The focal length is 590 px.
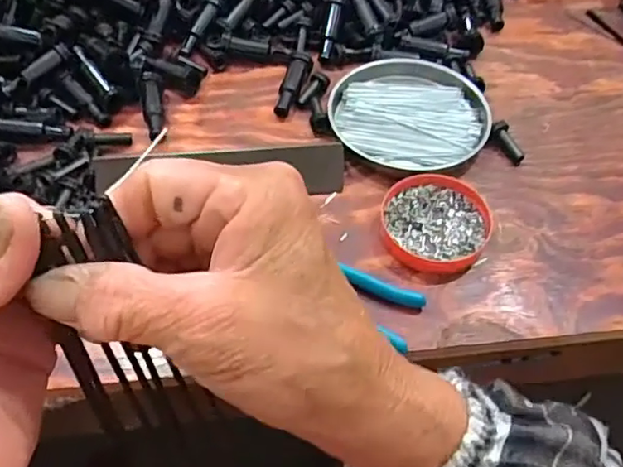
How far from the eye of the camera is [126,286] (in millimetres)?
177

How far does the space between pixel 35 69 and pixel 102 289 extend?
1.351 ft

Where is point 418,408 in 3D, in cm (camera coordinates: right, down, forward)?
(3.5, 5.7, 19.5)

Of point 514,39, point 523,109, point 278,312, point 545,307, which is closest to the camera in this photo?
point 278,312

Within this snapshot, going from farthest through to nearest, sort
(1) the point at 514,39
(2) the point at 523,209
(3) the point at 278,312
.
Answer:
(1) the point at 514,39 → (2) the point at 523,209 → (3) the point at 278,312

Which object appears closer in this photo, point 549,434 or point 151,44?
point 549,434

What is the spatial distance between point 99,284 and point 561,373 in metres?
1.25

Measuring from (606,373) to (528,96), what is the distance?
0.90 meters

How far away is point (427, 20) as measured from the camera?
0.58 m

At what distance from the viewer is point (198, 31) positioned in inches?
22.57

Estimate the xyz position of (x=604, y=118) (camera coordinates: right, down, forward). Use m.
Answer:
(0.265, -0.104, 0.541)

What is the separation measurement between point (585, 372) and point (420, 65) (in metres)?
0.94

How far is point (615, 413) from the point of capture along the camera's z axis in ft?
4.06

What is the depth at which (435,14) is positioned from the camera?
582 mm

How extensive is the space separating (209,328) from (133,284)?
0.03m

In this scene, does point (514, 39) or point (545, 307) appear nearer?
point (545, 307)

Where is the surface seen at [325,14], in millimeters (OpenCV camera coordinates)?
(14, -214, 580)

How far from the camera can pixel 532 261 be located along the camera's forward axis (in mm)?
441

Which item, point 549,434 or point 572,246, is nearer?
point 549,434

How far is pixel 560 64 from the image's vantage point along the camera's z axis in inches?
23.08

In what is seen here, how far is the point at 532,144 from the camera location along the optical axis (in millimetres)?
516

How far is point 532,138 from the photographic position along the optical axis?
520 millimetres

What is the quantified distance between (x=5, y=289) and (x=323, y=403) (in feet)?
0.33
